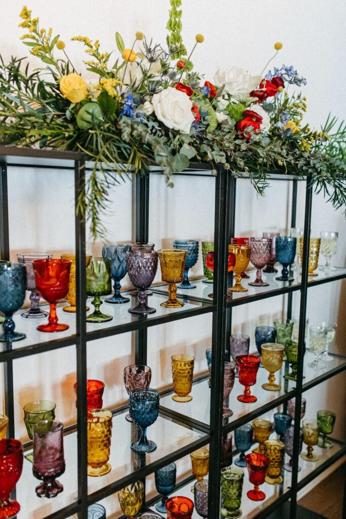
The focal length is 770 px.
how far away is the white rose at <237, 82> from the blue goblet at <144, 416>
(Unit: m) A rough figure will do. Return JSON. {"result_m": 0.8}
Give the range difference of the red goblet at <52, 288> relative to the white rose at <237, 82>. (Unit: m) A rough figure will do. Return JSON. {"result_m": -0.3}
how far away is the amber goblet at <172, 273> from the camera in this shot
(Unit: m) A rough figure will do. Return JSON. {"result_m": 1.8}
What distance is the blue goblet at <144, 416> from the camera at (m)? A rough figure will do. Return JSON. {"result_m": 1.8}
